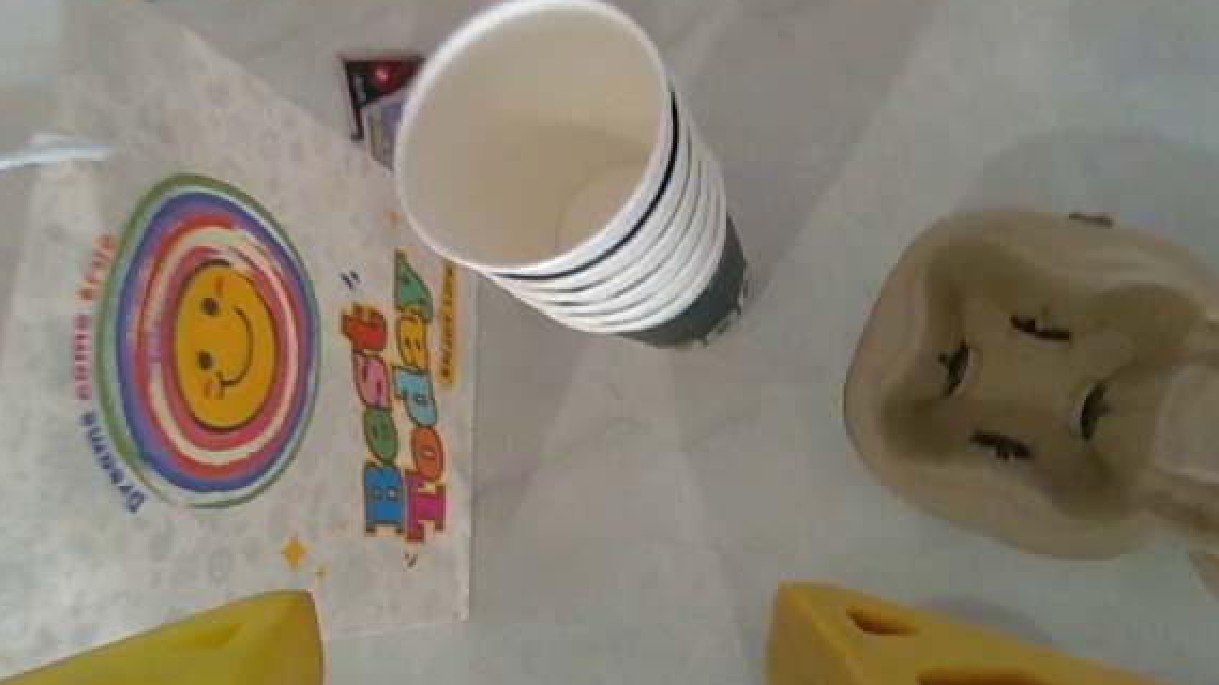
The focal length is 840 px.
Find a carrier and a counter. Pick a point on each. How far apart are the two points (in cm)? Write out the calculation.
Carrier: at (1031, 390), depth ≈ 31.3 cm
Counter: at (710, 574), depth ≈ 38.7 cm
Gap in the image plane ≈ 13.9 cm
Depth gap = 38.7 − 31.3 = 7.4 cm
Distance = √(gap in the image plane² + depth gap²) = √(13.9² + 7.4²) = 15.7 cm
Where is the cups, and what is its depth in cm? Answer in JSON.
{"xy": [570, 165], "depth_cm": 32.3}
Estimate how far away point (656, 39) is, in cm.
46.6
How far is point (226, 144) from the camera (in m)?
0.303
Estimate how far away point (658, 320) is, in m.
0.316
